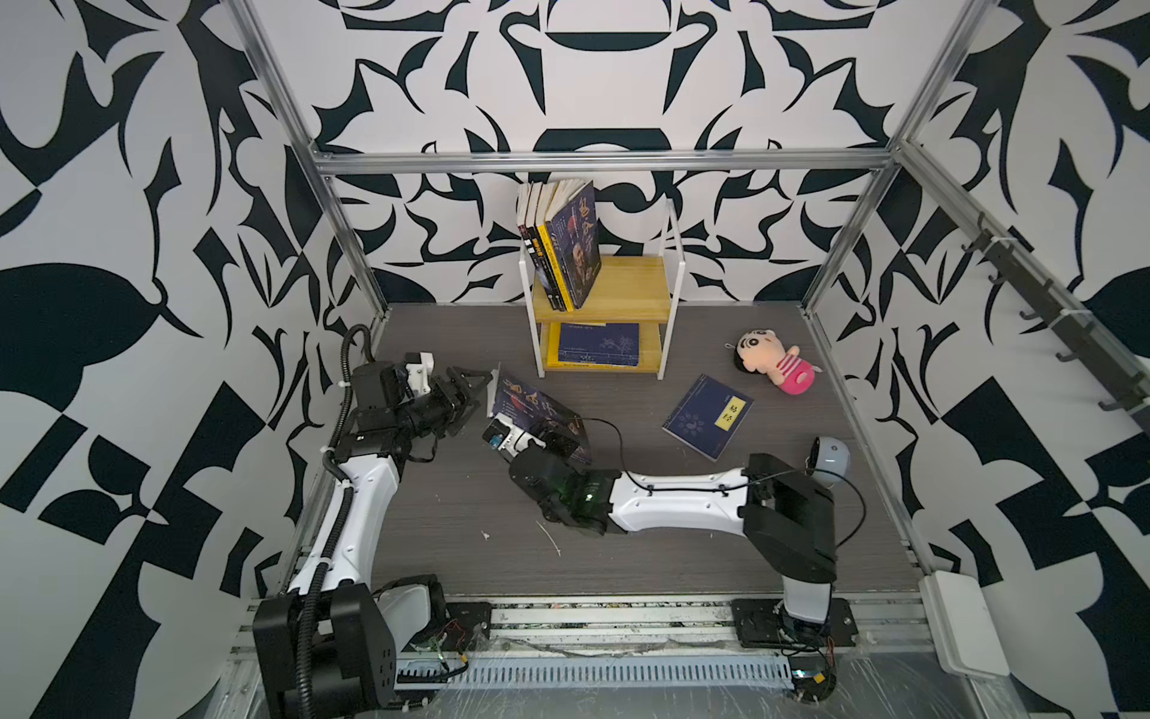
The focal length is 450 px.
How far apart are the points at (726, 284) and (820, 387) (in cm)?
37.0
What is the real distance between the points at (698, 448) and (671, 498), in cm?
45.4
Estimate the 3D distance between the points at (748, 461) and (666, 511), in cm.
11.3
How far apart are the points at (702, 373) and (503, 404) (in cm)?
54.0
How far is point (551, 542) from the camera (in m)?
0.847
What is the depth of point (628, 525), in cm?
58.4
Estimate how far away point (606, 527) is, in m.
0.604
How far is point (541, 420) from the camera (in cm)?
78.8
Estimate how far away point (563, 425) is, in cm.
85.6
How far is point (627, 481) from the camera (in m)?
0.593
